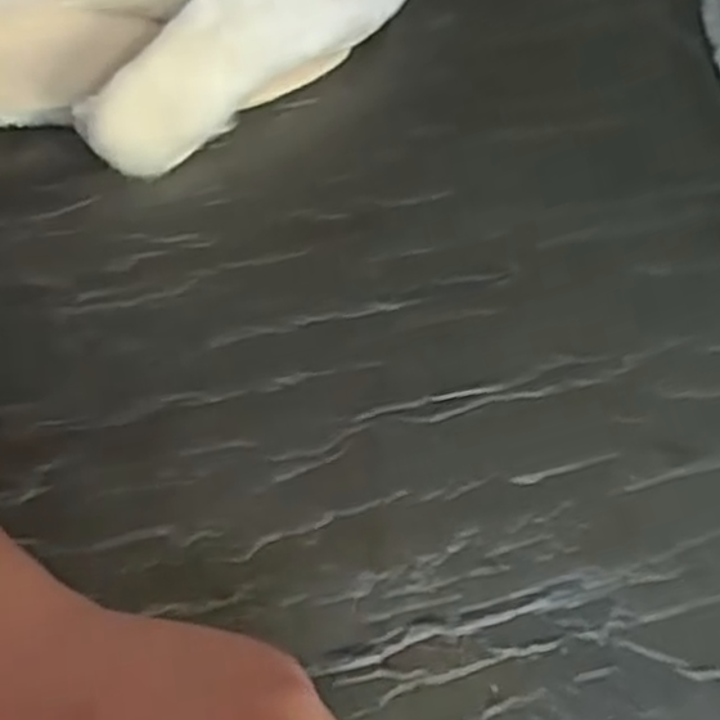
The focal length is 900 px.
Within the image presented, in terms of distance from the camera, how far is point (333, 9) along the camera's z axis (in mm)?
527

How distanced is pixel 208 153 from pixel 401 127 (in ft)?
0.402

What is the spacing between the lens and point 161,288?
0.475 m

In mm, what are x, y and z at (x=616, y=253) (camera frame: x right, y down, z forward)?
(144, -63, 527)

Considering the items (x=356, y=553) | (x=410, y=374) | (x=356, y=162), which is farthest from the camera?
(x=356, y=162)

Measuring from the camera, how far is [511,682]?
1.333 feet

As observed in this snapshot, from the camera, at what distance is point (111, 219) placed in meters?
0.492

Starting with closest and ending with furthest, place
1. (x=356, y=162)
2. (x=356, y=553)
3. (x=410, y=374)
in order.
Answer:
(x=356, y=553), (x=410, y=374), (x=356, y=162)

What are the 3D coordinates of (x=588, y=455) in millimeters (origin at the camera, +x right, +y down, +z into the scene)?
(109, 44, 461)

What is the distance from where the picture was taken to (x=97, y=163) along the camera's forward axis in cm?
50.8

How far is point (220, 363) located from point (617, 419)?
201 millimetres

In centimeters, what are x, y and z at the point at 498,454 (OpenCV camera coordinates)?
(6.5, 4.3, 45.4)

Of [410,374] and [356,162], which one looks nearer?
[410,374]

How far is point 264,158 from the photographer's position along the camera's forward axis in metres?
0.538

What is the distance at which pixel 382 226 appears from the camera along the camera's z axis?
515 mm

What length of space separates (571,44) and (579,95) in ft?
0.164

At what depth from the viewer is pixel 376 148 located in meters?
0.542

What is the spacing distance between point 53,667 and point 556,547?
0.280 m

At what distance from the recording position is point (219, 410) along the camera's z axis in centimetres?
44.7

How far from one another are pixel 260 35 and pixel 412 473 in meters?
0.264

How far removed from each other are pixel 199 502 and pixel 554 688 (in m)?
0.171

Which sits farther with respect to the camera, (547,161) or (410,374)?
(547,161)
